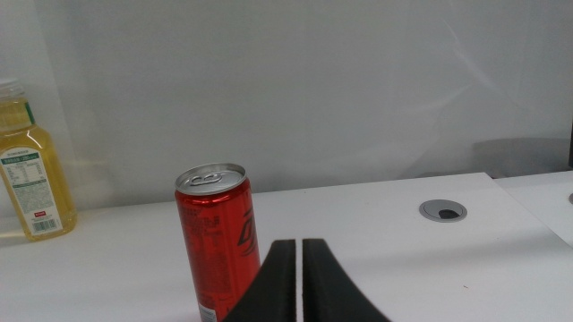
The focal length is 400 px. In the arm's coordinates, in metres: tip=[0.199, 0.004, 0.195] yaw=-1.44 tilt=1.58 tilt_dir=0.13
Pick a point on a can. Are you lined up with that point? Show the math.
Can: at (219, 241)
Going straight down, the gripper lands: below the image
Error right in the image ≈ -0.060 m
Error up in the image ≈ 0.154 m
Image right, in the arm's axes = (cos(yaw), sin(yaw)) = (cos(-1.44), sin(-1.44)) = (0.130, -0.991)
Image up, in the arm's axes = (-sin(yaw), cos(yaw)) = (0.991, 0.130)
Move = error right * image right + error up * image up = -0.060 * (0.130, -0.991) + 0.154 * (0.991, 0.130) = (0.145, 0.079) m
New position = tip + move = (0.199, 0.004) + (0.145, 0.079) = (0.344, 0.083) m
Length of the move = sqrt(0.145^2 + 0.079^2) = 0.165 m
Lined up (within 0.02 m)? 0.165 >= 0.02, so no
